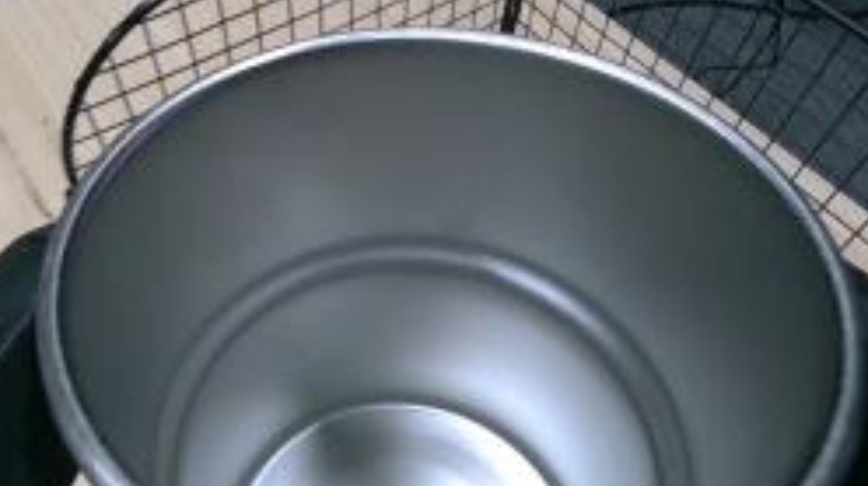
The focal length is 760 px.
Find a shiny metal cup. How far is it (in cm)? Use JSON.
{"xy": [449, 326], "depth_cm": 11.1}
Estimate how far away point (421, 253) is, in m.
0.11
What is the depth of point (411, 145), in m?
0.10
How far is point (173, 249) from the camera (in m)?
0.09
